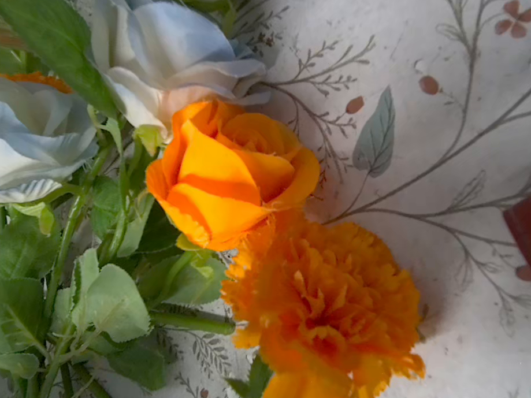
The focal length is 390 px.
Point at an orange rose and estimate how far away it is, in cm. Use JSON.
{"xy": [235, 171], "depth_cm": 13.6}
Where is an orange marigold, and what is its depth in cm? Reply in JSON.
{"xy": [319, 290], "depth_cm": 13.2}
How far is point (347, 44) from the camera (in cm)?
16.4
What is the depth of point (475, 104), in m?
0.139
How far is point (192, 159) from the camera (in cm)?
14.1
